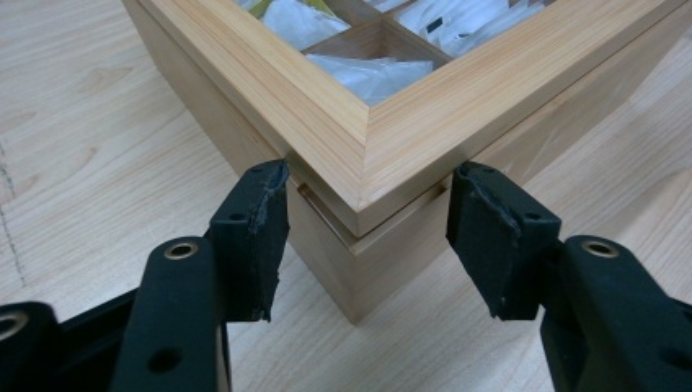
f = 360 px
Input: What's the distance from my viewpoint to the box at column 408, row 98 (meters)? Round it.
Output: Approximately 0.10 m.
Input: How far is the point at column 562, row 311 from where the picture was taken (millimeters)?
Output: About 70 mm from the camera.
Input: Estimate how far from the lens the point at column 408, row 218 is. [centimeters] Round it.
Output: Its depth is about 10 cm.
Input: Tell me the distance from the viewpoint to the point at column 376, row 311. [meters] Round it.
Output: I'd estimate 0.16 m.
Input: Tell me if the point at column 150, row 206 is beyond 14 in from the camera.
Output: no
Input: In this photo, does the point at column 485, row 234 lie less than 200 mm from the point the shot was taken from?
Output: yes
